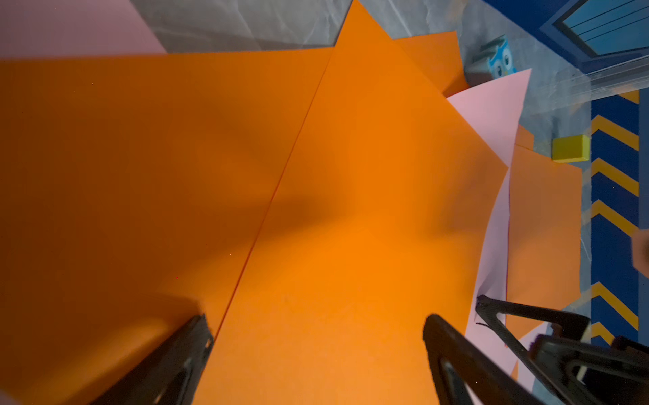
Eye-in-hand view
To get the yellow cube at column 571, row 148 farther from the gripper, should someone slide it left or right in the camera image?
right

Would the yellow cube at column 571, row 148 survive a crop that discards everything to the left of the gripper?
yes

